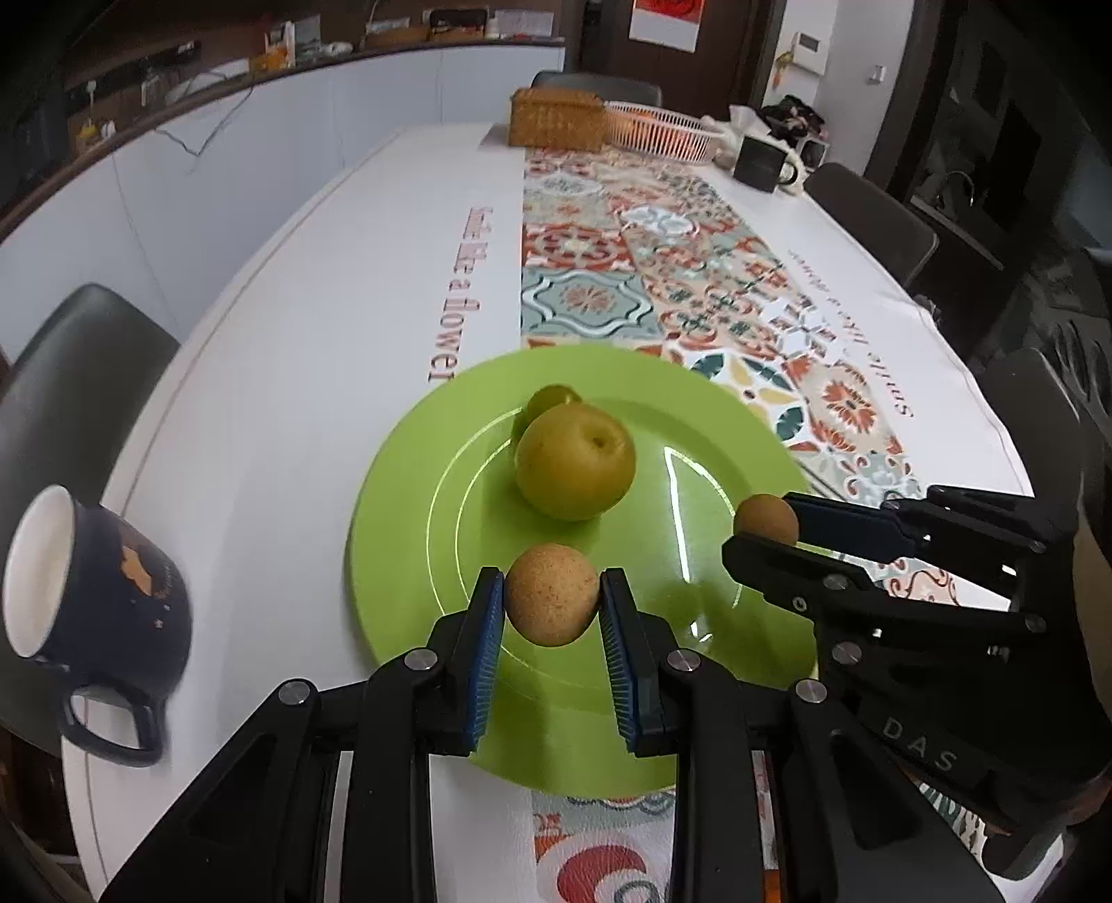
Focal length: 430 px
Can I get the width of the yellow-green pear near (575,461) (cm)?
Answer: 4.6 centimeters
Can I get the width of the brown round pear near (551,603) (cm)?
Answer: 2.5 centimeters
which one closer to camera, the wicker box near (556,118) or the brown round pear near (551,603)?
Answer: the brown round pear
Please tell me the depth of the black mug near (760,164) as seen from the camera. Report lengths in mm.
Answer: 540 millimeters
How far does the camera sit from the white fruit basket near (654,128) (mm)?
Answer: 549 millimeters
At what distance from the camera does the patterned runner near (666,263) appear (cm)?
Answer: 34.4 centimeters
